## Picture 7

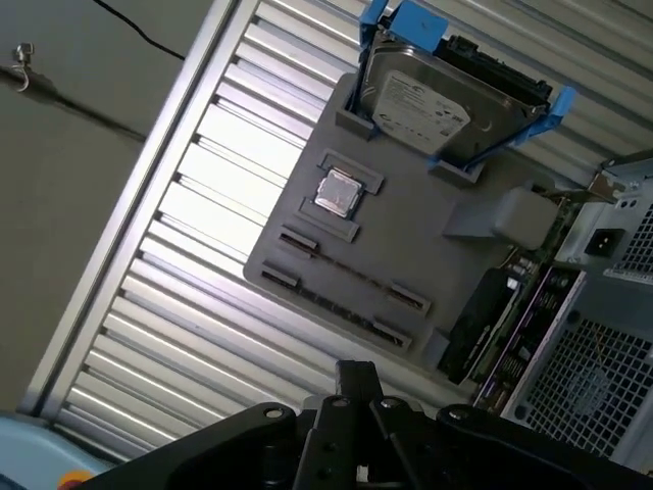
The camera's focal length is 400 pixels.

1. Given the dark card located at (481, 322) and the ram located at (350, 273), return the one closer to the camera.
the dark card
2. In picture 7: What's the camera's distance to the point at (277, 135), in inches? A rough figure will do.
14 inches
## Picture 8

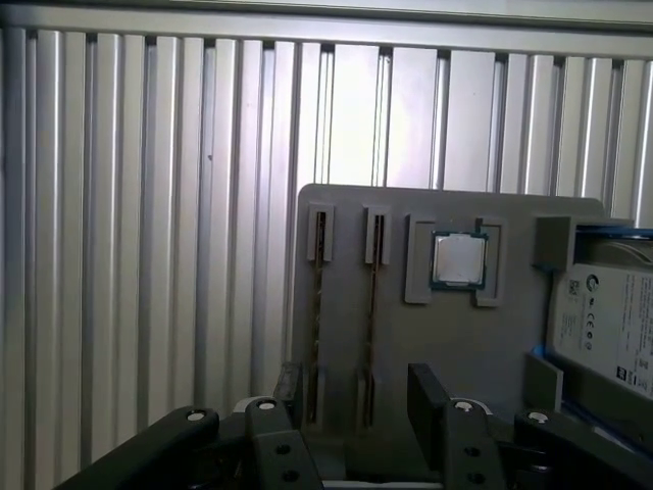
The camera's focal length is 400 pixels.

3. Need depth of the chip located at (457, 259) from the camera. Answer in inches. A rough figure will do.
10 inches
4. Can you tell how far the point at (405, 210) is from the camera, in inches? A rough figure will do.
10 inches
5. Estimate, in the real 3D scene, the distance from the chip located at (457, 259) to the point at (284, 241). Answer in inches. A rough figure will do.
5 inches
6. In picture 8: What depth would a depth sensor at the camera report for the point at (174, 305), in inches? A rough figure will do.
11 inches
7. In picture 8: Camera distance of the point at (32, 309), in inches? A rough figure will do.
11 inches
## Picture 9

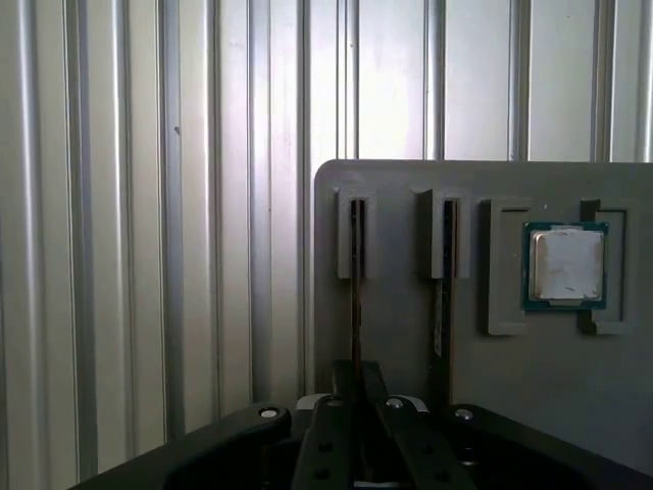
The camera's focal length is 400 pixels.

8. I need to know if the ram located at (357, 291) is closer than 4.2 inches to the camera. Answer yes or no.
no
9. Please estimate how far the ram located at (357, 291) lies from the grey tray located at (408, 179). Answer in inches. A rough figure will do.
2 inches
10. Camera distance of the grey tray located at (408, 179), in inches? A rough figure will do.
7 inches
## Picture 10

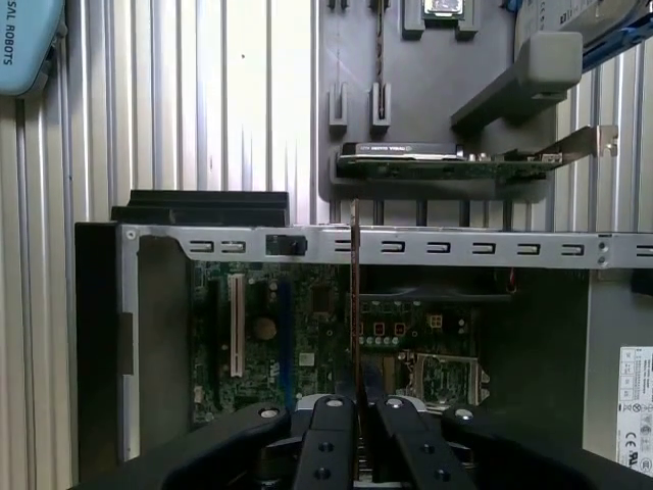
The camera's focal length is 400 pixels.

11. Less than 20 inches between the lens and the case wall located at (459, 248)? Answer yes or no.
yes
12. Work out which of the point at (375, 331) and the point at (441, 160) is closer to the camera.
the point at (441, 160)
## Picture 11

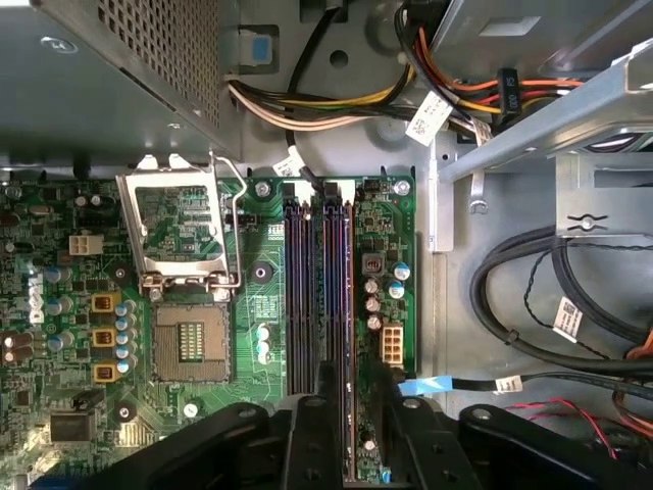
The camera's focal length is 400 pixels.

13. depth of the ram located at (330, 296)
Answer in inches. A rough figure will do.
8 inches
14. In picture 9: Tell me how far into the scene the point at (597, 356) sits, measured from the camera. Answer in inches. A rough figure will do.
7 inches
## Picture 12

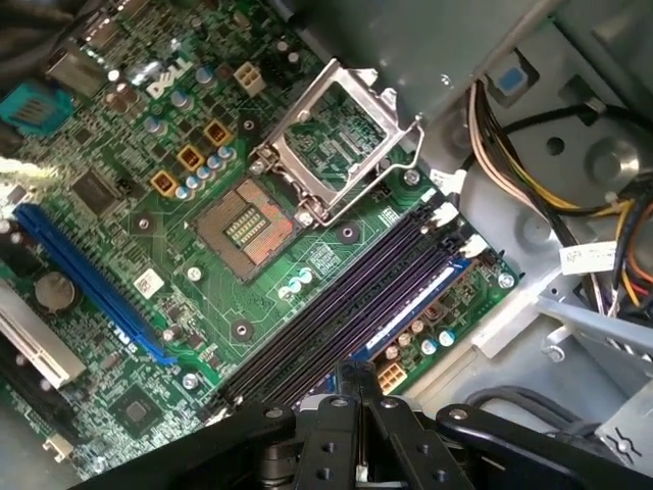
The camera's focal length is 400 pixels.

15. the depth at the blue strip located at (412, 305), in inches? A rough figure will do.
7 inches
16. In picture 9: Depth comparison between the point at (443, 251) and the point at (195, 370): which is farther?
the point at (195, 370)
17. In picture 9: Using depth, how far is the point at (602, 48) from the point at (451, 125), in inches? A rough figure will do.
3 inches
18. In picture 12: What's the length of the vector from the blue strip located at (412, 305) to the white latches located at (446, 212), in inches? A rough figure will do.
2 inches
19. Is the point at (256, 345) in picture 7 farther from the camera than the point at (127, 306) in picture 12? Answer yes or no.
yes
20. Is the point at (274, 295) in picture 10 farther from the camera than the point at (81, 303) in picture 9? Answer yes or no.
yes
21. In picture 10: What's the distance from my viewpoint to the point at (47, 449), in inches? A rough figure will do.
14 inches
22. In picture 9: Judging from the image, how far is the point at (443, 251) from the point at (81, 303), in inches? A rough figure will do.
6 inches
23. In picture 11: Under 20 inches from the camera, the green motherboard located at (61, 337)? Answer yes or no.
yes
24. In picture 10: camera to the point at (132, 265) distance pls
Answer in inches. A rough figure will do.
8 inches
